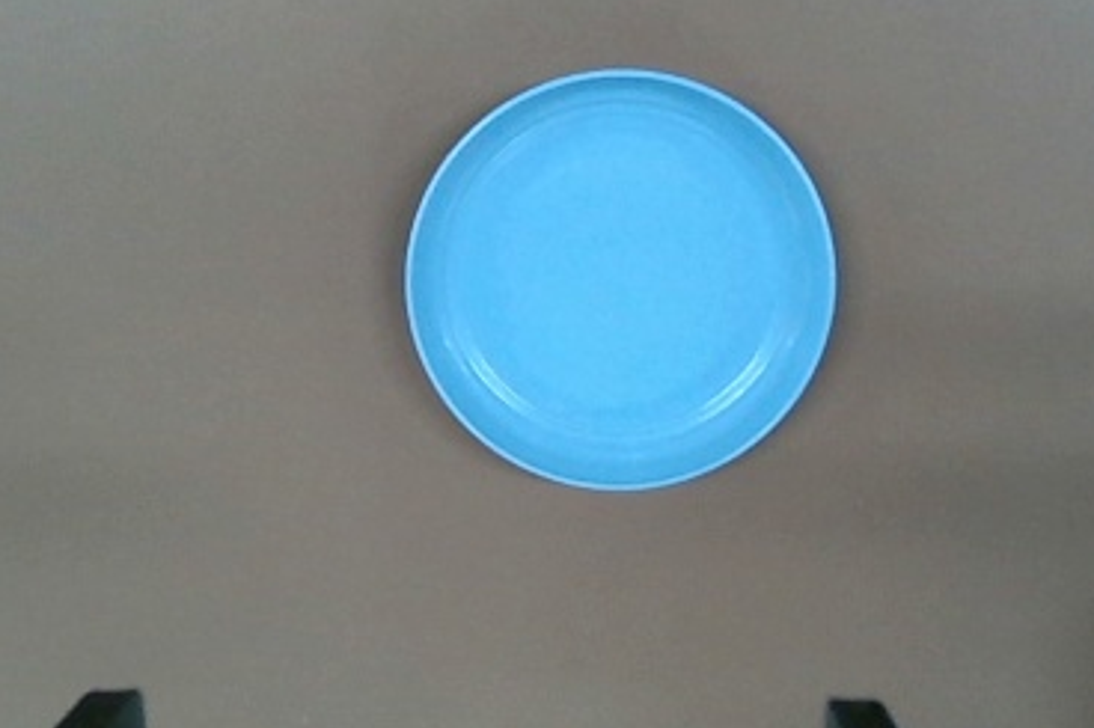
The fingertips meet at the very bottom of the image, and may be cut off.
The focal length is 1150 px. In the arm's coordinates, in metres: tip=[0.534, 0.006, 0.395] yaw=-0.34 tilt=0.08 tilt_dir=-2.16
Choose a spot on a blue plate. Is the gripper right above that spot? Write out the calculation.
Blue plate: pixel (619, 257)
Going straight down, the gripper lands at: (557, 273)
Gap right in the image ≈ 0.029 m
Gap up in the image ≈ 0.007 m
Image right, in the arm's axes = (cos(yaw), sin(yaw)) = (cos(-0.34), sin(-0.34)) = (0.943, -0.333)
Image up, in the arm's axes = (-sin(yaw), cos(yaw)) = (0.333, 0.943)
Move = gap right × image right + gap up × image up = 0.029 × (0.943, -0.333) + 0.007 × (0.333, 0.943) = (0.030, -0.003) m
Goal = tip + move = (0.534, 0.006) + (0.030, -0.003) = (0.564, 0.003) m
Distance to move = √(0.030² + (-0.003)²) = 0.030 m
Lined up (within 0.02 m)? 0.030 ≥ 0.02, so no
